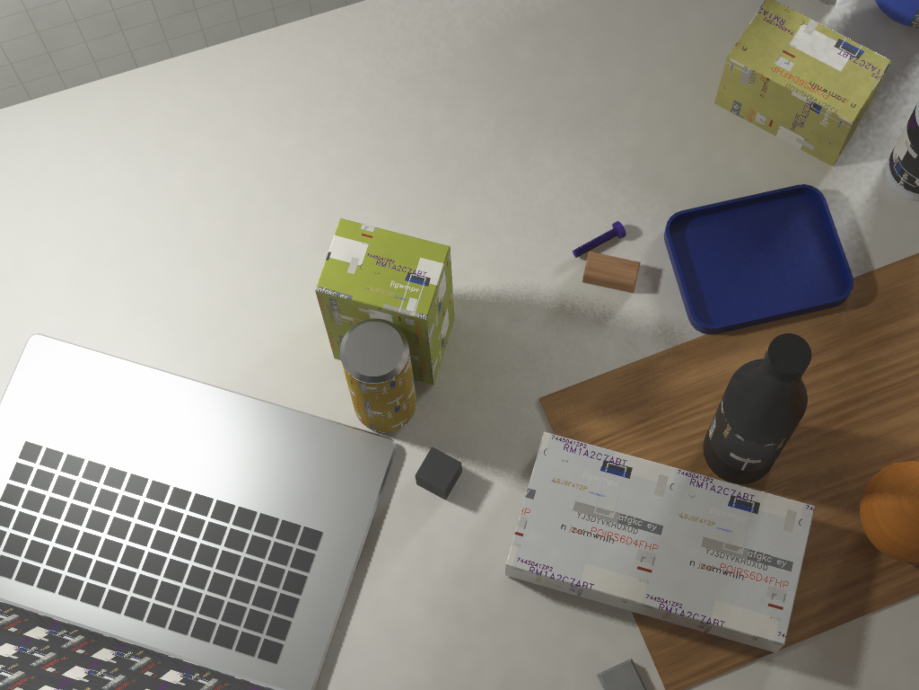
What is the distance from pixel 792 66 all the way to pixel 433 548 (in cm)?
51.0

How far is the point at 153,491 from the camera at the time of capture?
126.0 cm

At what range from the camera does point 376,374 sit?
1.163m

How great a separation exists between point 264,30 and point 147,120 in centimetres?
13.8

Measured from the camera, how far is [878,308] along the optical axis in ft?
4.316

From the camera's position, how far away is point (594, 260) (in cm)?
131.9

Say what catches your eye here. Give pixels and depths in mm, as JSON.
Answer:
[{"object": "tray", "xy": [757, 259], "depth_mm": 1331}, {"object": "bottle", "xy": [758, 411], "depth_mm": 1118}]

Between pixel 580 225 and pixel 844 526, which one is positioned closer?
pixel 844 526

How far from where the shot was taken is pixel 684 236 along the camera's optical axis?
1.339 metres

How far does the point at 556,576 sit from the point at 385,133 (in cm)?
44.0

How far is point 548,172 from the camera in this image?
1.369m

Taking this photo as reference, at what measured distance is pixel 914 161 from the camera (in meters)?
1.298

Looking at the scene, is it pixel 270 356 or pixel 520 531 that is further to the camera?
pixel 270 356

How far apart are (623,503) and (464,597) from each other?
14.9 cm

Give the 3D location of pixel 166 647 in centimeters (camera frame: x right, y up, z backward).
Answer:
(-23.3, -24.0, -121.6)

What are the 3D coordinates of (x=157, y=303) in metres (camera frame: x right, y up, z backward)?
(-0.263, 0.036, -1.333)

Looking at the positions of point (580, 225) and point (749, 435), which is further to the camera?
point (580, 225)

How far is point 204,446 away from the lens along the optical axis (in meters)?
1.274
